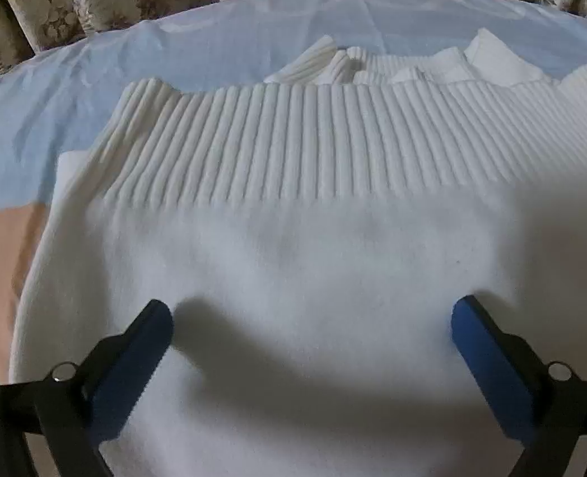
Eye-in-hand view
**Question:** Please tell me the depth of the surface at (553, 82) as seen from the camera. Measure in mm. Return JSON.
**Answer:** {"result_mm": 175}

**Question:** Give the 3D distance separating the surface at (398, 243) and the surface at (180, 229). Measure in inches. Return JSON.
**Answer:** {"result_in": 3.3}

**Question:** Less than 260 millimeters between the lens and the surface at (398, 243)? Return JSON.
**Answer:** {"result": true}

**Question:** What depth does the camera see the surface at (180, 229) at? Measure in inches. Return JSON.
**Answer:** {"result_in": 5.3}

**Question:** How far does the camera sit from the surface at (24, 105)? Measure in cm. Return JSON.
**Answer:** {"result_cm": 23.9}

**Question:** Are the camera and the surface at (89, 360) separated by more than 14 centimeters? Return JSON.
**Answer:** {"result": false}

